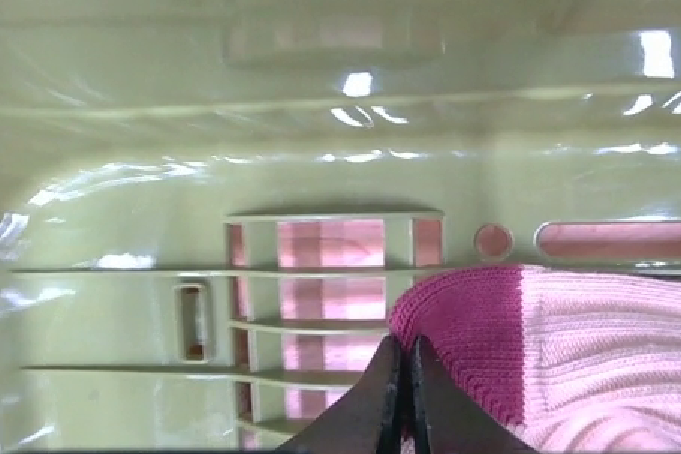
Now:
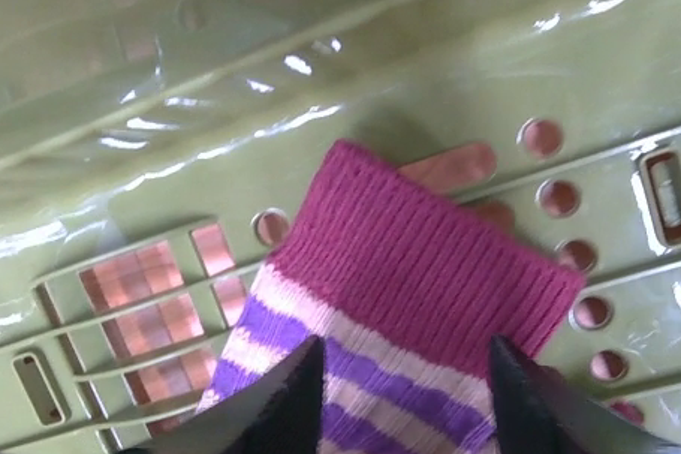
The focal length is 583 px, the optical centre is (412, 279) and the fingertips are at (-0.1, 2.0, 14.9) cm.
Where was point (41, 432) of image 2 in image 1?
[176, 365]
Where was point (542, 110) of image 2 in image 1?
out of view
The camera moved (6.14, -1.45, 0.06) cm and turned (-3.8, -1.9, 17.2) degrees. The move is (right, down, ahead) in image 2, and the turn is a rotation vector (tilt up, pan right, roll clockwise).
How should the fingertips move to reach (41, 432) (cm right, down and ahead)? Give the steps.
Match in image 1: (176, 365)
Lens distortion: small
Without the rotation = (176, 365) rotated by (3.8, 1.9, -17.2) degrees = (230, 387)
Parallax in x = 230 - 41 = 189 px
Pixels from centre = 230 - 412 = -182 px
Depth = (focal length * move right - pixels from centre * move ahead) / parallax = (583 * 6.14 - (-182) * 0.06) / 189 = (3579.62 - (-10.92)) / 189 = 3590.54 / 189 = 19.0 cm
Right of the camera ~ -12.3 cm
Down from the camera ~ 5.1 cm
Offset = (right, down, depth) - fingertips = (-12.3, 5.1, 19.0) - (-0.1, 2.0, 14.9) = (-12.2, 3.1, 4.1) cm
If I closed now, would that point be between the fingertips? no
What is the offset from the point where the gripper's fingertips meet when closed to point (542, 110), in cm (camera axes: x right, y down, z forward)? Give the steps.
Match in image 1: out of view, so can't triangulate
Depth ~ 14.4 cm
Right of the camera = (x - centre x) * depth / focal length = (542 - 412) * 14.4 / 583 = 3.2 cm
Down from the camera = (y - centre y) * depth / focal length = (110 - 279) * 14.4 / 583 = -4.2 cm
Offset = (right, down, depth) - fingertips = (3.2, -4.2, 14.4) - (-0.1, 2.0, 14.9) = (3.3, -6.2, -0.5) cm
If I closed now, would that point be between the fingertips? no
